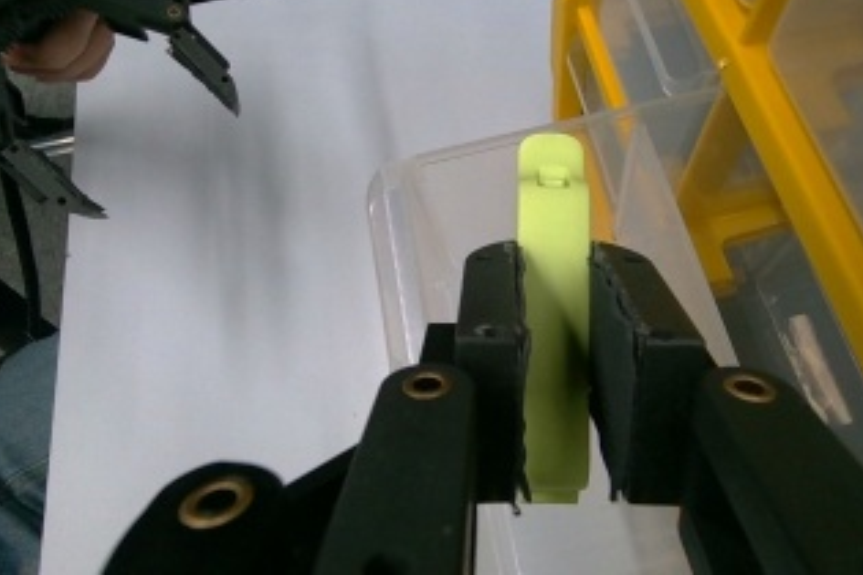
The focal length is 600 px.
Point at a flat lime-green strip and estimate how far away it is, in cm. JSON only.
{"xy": [557, 316], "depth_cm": 9.3}
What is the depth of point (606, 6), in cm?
26.6
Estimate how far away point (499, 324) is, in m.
0.075
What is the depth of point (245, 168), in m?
0.403
